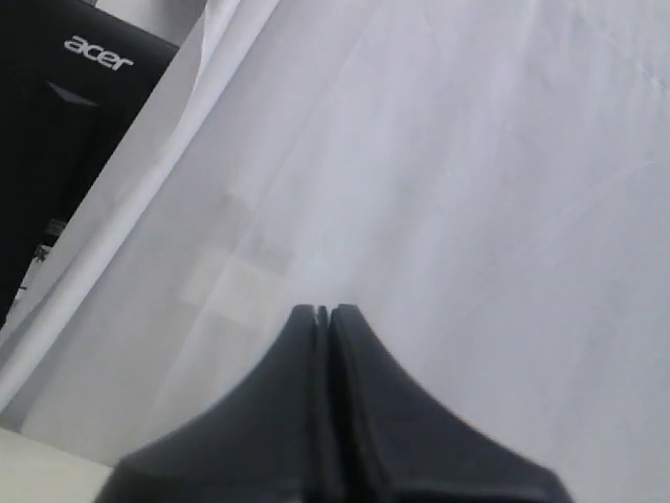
Can you tell me which is farther away, point column 205, row 74 or point column 383, row 93? Answer: point column 383, row 93
whats closer to the camera point column 103, row 57 or point column 660, row 263 Answer: point column 103, row 57
distance camera point column 518, row 260 Answer: 724 mm
What's the z-distance of point column 437, row 309 from the camera? Answer: 707 mm
